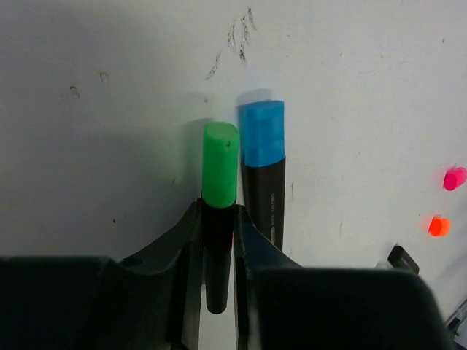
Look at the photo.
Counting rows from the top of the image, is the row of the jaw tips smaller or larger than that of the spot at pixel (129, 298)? smaller
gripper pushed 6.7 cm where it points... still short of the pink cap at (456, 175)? yes
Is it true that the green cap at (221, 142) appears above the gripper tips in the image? yes
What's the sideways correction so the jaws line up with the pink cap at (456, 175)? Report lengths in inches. right 11.9 in
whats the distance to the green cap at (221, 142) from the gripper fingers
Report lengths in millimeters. 45 mm
